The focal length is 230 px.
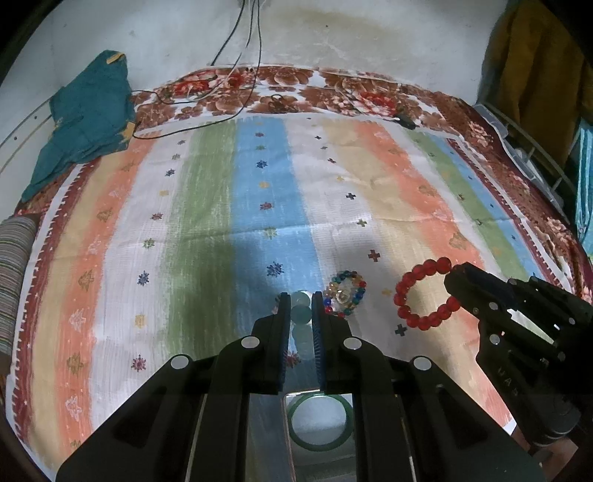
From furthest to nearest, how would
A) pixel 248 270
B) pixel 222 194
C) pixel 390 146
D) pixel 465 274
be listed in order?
1. pixel 390 146
2. pixel 222 194
3. pixel 248 270
4. pixel 465 274

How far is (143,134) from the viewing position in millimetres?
472

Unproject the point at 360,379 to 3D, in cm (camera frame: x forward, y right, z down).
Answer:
(6.0, 1.9, 4.2)

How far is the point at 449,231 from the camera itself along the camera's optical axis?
0.36 meters

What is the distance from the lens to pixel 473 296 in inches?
4.42

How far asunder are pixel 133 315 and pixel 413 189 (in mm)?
526

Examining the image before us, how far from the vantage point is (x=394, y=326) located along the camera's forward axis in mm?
256

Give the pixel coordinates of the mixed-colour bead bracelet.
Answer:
[344, 294]

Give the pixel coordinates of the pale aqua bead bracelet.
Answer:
(298,313)

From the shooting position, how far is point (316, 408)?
0.19 metres

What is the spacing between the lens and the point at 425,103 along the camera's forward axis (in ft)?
2.29

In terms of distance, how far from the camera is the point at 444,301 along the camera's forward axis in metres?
0.28

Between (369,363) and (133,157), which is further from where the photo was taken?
(133,157)

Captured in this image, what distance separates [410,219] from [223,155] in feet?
1.25

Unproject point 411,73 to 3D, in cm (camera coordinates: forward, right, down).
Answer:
(70.9, 49.6, -76.1)

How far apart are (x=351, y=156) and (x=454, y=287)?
399mm

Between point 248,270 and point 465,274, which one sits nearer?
point 465,274

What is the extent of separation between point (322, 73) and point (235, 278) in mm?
792

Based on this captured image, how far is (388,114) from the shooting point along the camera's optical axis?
64.4 centimetres
